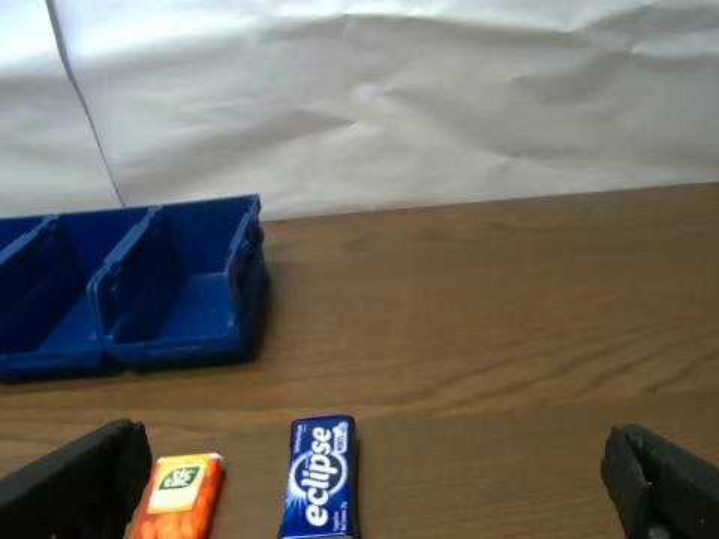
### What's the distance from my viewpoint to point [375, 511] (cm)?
26.6

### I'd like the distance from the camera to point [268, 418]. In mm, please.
334

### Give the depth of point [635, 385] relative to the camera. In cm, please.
32.5

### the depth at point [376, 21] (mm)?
495

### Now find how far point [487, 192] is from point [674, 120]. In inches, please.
9.1

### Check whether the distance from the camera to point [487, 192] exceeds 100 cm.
Nope.

